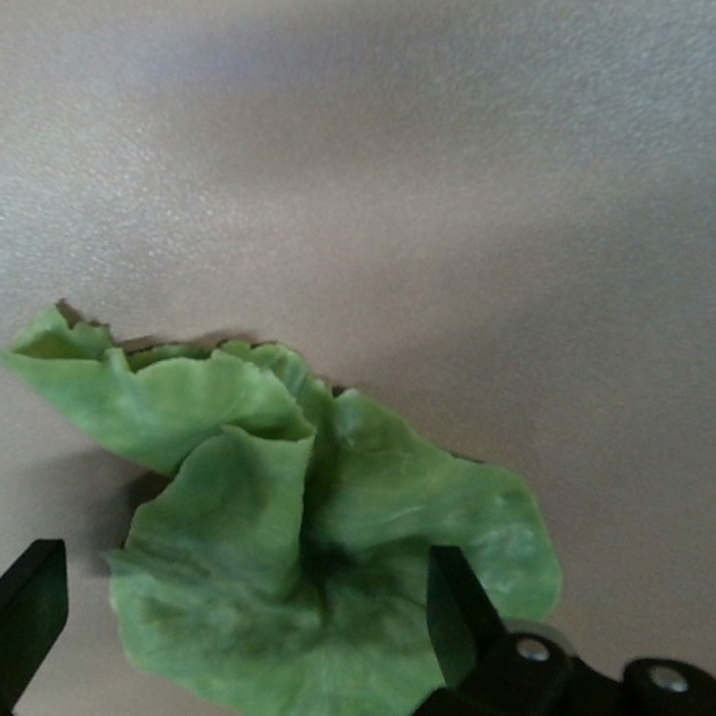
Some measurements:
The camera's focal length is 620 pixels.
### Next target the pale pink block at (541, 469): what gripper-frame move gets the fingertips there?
No pale pink block visible.

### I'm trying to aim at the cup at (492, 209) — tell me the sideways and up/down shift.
Not in this picture.

### Locate the lettuce and estimate the distance from the camera (inches).
(282, 534), 5.4 inches

